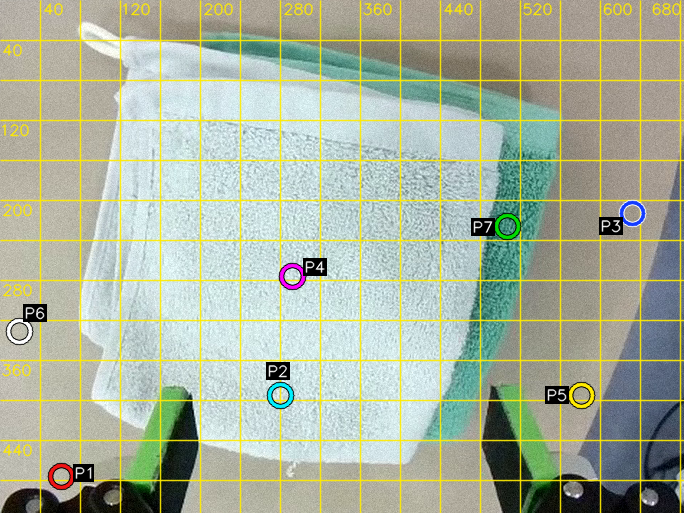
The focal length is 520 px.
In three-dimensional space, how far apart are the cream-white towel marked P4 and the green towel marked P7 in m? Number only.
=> 0.10
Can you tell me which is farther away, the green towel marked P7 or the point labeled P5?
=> point labeled P5
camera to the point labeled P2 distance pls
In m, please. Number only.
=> 0.23
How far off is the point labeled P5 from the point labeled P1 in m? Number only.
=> 0.39
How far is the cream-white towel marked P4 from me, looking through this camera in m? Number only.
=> 0.21
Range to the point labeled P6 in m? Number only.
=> 0.31
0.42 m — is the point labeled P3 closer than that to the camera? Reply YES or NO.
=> YES
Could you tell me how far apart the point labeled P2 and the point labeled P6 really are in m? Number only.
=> 0.22
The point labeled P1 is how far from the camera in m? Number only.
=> 0.35
